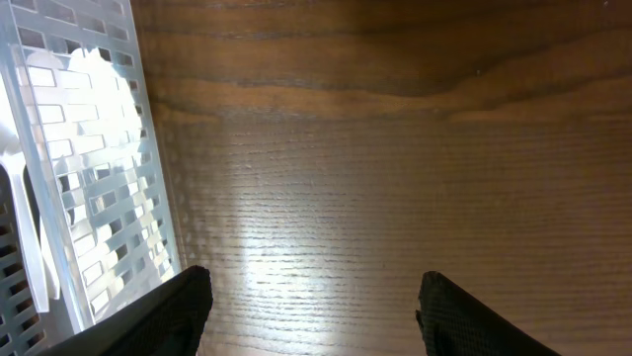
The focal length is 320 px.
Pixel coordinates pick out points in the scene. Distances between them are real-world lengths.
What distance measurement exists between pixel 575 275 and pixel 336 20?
8.45 inches

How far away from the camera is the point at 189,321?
8.6 cm

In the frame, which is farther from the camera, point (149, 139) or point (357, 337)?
point (357, 337)

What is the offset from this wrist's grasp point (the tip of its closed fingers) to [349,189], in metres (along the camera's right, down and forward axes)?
(0.023, -0.027, 0.105)

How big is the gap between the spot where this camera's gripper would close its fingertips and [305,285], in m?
0.129

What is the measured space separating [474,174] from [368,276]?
0.303ft

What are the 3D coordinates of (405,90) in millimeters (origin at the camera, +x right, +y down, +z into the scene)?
(53, -49, 183)

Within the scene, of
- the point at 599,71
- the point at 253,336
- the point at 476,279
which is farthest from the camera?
the point at 253,336

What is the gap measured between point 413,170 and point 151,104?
16.6 cm

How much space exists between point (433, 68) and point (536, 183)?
93 mm

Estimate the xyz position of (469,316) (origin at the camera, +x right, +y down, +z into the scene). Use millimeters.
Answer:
(35, 31, 70)

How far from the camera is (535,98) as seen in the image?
178 mm

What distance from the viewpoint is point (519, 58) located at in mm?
174

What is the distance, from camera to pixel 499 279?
0.673 feet

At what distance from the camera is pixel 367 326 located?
0.221 meters

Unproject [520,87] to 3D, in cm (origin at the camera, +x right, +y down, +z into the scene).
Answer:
(11.6, -5.0, 17.8)

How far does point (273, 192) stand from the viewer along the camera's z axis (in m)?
0.204

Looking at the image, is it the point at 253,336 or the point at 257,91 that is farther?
the point at 253,336

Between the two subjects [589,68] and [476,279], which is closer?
[589,68]

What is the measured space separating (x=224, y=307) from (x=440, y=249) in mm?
153

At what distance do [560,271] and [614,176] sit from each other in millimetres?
65

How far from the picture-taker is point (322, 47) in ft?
0.596

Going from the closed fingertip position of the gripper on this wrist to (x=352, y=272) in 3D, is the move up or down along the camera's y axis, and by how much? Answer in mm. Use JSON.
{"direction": "down", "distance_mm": 29}

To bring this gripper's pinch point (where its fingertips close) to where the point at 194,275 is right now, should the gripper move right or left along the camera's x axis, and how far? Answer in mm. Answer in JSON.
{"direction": "left", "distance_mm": 33}

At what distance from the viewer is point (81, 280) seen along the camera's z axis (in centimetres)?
13.4

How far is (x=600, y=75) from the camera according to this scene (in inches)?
6.81

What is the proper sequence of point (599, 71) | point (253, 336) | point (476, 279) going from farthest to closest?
point (253, 336), point (476, 279), point (599, 71)
